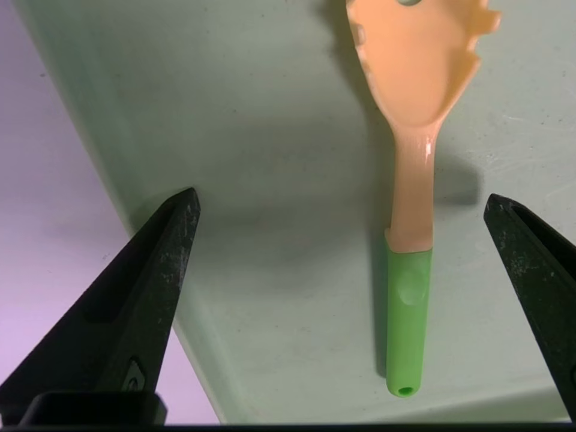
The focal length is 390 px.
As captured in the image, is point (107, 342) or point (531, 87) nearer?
point (107, 342)

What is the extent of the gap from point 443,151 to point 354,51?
0.041 m

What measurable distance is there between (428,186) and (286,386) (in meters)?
0.103

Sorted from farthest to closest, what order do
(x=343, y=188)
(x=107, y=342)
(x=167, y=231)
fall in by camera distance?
(x=343, y=188) > (x=167, y=231) > (x=107, y=342)

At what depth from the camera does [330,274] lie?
13.6cm

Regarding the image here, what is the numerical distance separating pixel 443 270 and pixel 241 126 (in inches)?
3.37

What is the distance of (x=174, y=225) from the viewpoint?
0.101 meters

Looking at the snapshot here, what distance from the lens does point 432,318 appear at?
0.145 metres

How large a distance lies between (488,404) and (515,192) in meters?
0.105

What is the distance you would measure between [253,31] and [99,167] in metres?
0.058

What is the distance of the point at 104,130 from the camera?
11.2cm

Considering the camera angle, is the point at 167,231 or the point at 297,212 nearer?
the point at 167,231

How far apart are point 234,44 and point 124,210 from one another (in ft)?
0.197

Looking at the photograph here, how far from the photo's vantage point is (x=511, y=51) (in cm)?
10.3

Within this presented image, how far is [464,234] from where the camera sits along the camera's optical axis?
0.129 m

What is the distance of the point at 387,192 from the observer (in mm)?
122

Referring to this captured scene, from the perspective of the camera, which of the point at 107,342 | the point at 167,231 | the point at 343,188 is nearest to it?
the point at 107,342

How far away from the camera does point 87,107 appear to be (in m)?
0.108

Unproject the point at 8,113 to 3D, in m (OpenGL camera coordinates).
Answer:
(-0.071, 0.026, -0.102)

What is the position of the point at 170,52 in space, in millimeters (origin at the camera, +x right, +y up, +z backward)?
(-31, 43, -103)

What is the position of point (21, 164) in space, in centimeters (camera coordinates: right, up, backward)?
(-7.3, 1.4, -10.9)

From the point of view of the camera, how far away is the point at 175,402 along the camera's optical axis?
163 millimetres

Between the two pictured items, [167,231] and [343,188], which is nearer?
[167,231]
